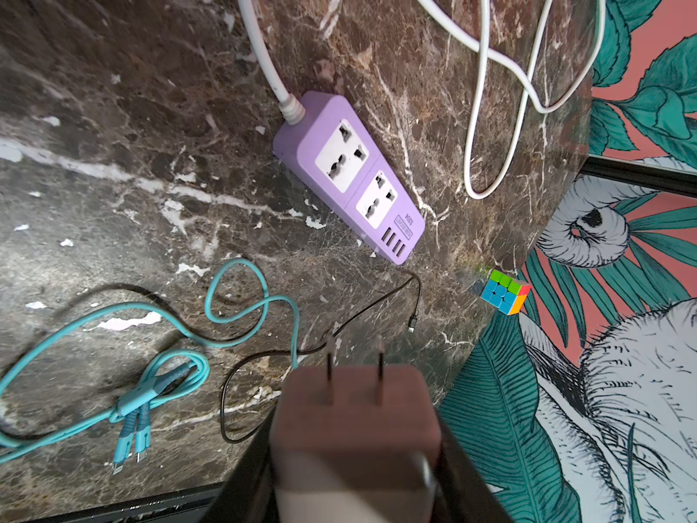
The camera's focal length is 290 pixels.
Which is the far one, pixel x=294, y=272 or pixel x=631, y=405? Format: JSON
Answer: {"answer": "pixel x=631, y=405"}
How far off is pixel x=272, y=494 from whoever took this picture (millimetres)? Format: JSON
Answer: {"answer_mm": 76}
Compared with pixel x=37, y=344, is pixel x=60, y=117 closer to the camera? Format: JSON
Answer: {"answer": true}
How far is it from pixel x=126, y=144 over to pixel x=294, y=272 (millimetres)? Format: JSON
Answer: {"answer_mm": 136}
